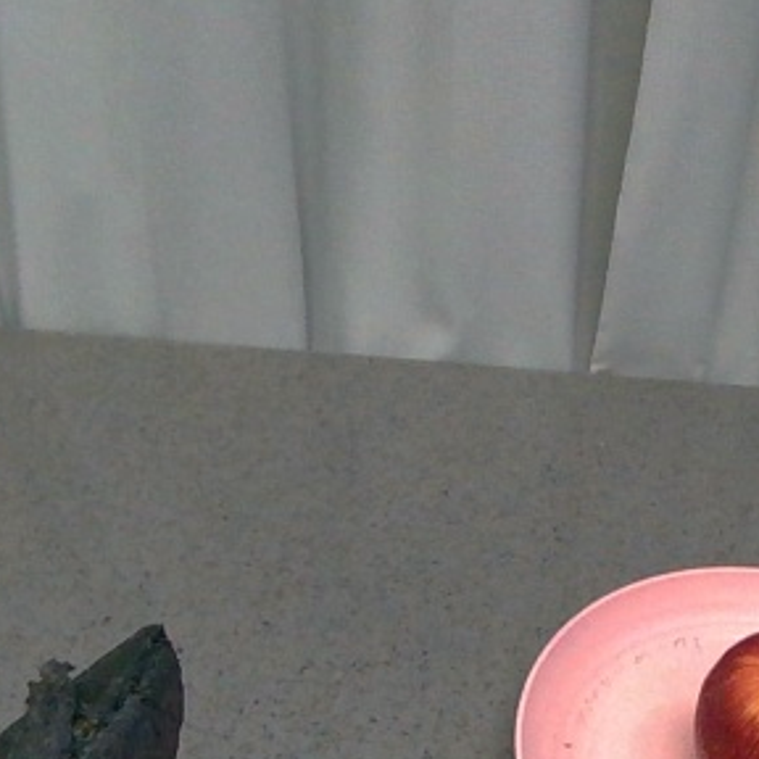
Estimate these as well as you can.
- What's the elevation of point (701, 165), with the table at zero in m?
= 0.156
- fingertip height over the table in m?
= 0.275
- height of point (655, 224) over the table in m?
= 0.116
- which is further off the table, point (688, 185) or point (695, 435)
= point (688, 185)
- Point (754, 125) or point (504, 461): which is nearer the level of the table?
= point (504, 461)
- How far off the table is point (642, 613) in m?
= 0.023
